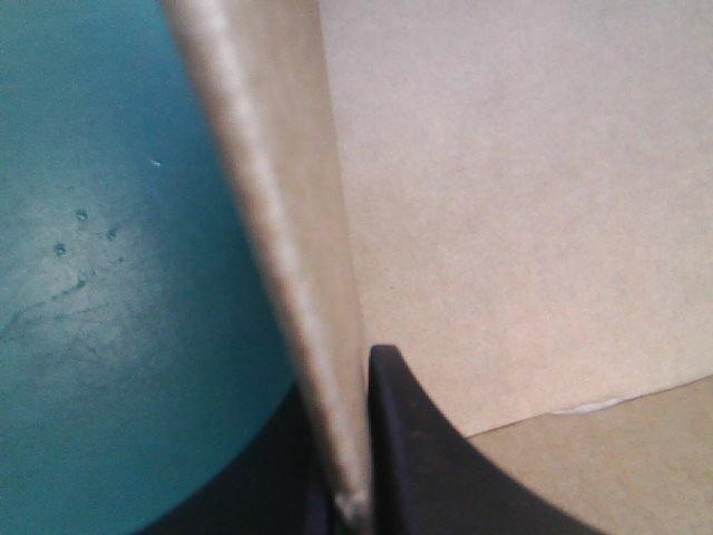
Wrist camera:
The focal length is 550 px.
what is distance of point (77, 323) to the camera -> It's roughly 18.2 centimetres from the lens.
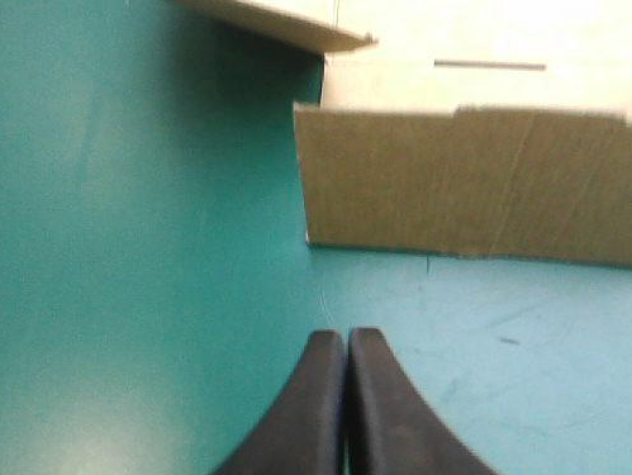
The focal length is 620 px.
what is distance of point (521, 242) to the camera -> It's roughly 28.5 centimetres from the lens.
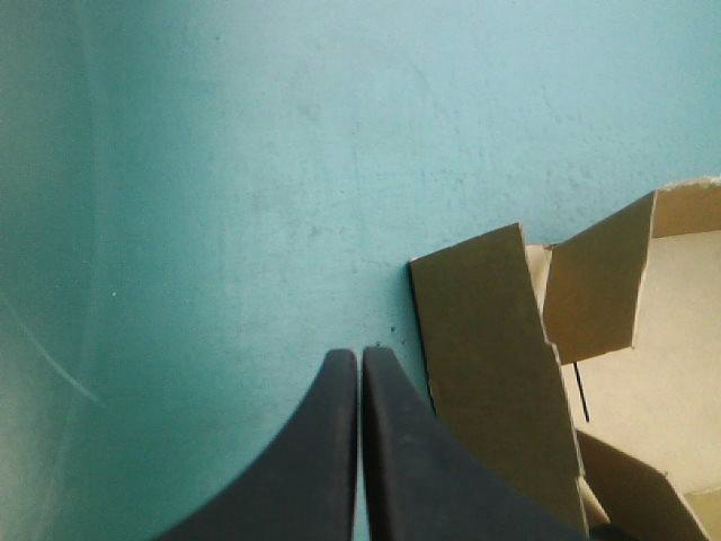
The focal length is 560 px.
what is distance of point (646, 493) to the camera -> It's roughly 28.4 centimetres from the lens.
